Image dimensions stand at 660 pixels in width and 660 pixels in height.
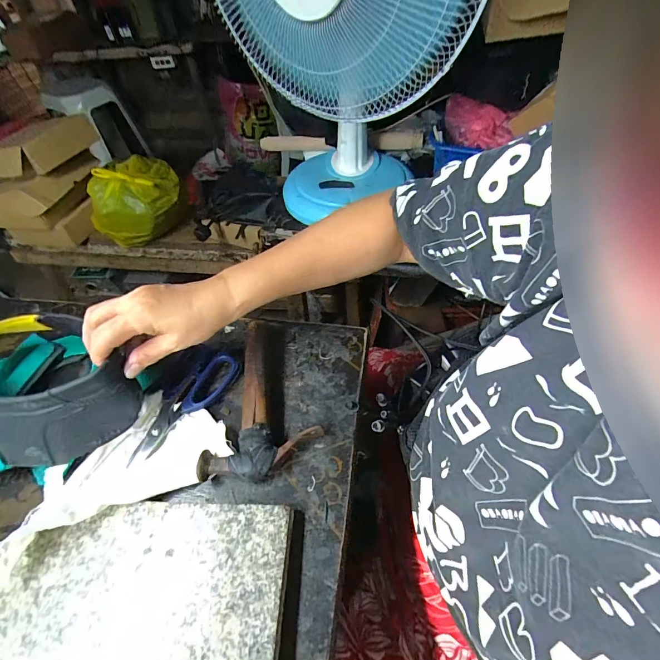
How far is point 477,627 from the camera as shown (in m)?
0.267

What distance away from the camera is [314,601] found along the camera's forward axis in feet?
0.941

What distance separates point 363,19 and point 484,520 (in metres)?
0.578

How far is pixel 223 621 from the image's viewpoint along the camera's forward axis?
0.877 ft

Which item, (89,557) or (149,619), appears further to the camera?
(89,557)

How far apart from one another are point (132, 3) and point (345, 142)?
184.6 cm

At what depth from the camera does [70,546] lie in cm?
30.8

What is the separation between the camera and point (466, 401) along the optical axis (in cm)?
27.8

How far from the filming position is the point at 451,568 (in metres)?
0.298

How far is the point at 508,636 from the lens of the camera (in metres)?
0.233

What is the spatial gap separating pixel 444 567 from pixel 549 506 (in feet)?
0.455

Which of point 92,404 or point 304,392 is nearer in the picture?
point 92,404

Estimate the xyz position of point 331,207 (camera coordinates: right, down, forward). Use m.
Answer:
(0.003, -0.243, 0.704)

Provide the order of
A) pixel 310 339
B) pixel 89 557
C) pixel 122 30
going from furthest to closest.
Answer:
1. pixel 122 30
2. pixel 310 339
3. pixel 89 557

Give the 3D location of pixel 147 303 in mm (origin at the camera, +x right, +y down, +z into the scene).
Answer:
(-161, -24, 312)

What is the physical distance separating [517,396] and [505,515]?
0.319 feet

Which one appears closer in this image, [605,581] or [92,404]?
[605,581]

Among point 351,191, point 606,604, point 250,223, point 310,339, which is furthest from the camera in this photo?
point 250,223

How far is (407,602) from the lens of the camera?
400mm

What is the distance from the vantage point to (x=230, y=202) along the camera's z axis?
0.898 metres

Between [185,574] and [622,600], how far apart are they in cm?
29.3

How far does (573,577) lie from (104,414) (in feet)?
1.244

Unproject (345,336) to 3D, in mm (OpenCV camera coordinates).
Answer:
(20, 8, 445)
